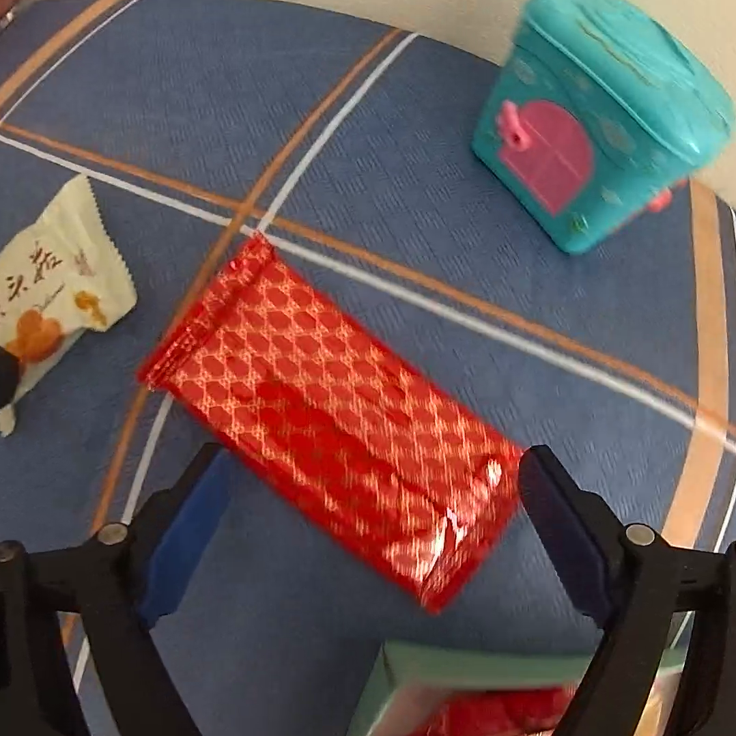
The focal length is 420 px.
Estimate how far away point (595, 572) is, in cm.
6.3
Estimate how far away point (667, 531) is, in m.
0.126
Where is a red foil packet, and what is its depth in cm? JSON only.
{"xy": [379, 457], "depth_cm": 11.7}
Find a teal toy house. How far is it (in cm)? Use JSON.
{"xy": [603, 112], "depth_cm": 10.0}
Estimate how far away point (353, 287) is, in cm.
14.2
